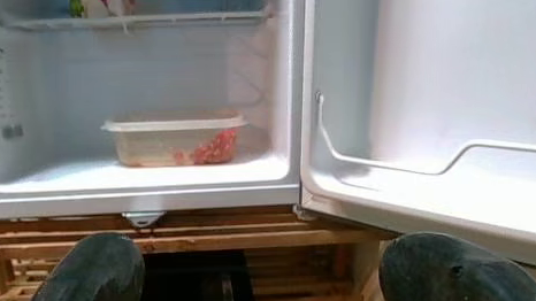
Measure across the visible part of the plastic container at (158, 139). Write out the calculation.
True size: about 15.2 cm
Opposite edges: (115, 142), (236, 136)
Apparent size = sqrt((236 - 115)^2 + (142 - 136)^2) = 121 px
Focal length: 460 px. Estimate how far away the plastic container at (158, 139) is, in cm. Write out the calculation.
Depth = focal length * true size / apparent size = 460 * 15.2 / 121 = 57.8 cm
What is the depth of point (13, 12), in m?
0.580
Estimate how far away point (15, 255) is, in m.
0.470
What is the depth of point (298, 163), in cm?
51.8
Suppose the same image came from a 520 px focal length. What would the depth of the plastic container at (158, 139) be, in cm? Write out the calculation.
Depth = focal length * true size / apparent size = 520 * 15.2 / 121 = 65.3 cm
